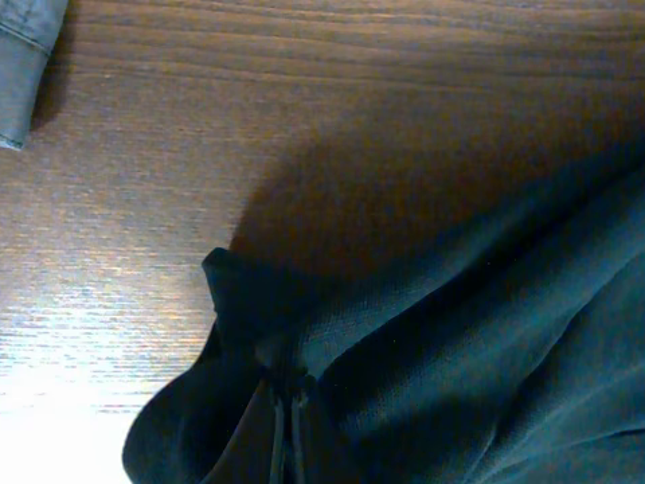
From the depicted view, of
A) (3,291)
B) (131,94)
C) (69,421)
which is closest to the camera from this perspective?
(131,94)

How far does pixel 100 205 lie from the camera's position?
0.595 feet

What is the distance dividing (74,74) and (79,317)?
0.108m

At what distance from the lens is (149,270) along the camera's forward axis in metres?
0.192

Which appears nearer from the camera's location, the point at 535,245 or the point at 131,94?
the point at 131,94

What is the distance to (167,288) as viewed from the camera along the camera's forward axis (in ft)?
0.642

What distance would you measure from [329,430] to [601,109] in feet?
0.610

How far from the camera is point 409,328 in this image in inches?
7.39

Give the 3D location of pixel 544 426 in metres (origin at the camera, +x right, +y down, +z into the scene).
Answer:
(0.105, 0.088, 0.213)

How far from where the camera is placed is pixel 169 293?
7.74 inches

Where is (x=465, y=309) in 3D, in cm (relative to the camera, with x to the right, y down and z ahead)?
(6.0, 2.9, 18.9)

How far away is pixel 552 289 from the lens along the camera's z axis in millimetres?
188

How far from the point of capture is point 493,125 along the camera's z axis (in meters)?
0.186

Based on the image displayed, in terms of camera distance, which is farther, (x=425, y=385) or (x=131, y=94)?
(x=425, y=385)

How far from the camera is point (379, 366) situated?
18.6 cm

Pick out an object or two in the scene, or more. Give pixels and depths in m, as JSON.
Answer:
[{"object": "black garment", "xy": [507, 296], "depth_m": 0.187}]

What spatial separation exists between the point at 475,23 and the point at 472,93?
26 millimetres

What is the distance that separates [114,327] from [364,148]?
0.463ft
